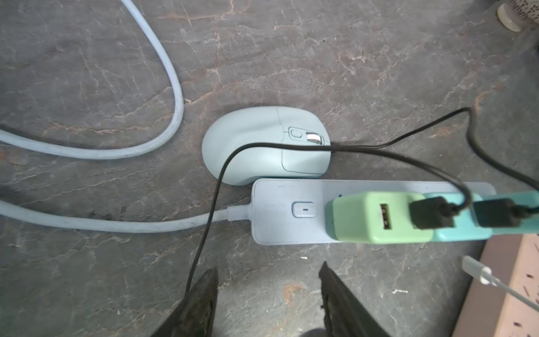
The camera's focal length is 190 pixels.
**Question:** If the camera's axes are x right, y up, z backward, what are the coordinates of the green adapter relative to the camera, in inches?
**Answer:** 2.0, -0.9, -3.9

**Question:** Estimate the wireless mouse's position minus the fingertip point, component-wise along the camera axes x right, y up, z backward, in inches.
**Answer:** -0.2, 3.2, -1.8

